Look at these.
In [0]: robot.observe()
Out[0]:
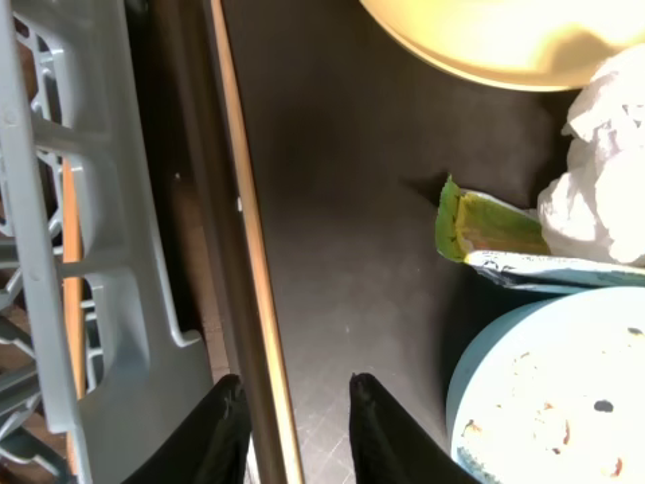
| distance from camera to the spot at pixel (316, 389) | 20.1 cm. |
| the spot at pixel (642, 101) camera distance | 16.2 cm. |
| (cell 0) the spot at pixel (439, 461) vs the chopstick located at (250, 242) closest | The spot at pixel (439, 461). |
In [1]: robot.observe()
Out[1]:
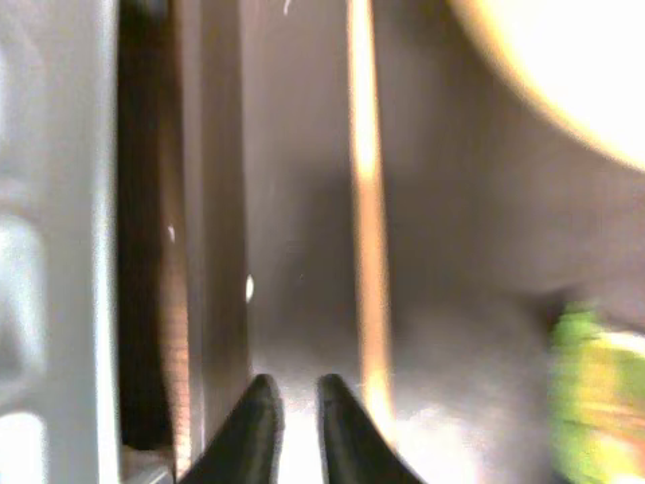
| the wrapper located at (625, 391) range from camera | 12.0 cm. |
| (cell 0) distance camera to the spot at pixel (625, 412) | 18.6 cm. |
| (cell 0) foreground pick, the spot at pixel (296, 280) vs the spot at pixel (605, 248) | The spot at pixel (605, 248). |
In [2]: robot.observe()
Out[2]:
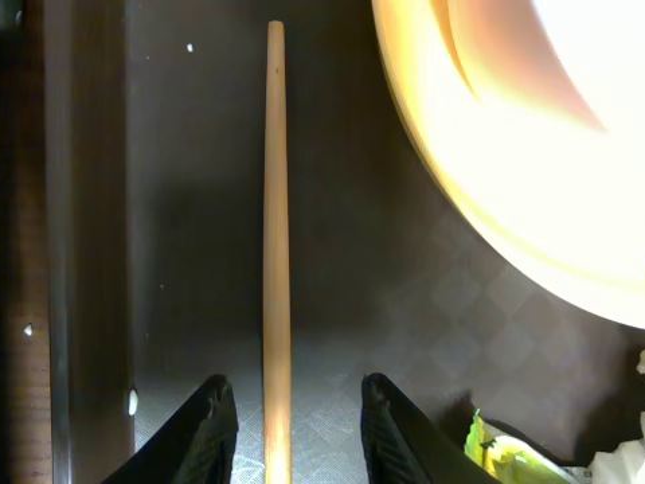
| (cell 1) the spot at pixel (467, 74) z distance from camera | 13.5 cm. |
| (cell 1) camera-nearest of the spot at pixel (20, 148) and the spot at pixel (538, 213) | The spot at pixel (20, 148). |
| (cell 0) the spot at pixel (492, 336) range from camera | 17.3 cm. |
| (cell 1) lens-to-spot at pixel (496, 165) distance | 13.4 cm. |
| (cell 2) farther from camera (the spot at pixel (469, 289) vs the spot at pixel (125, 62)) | The spot at pixel (469, 289). |
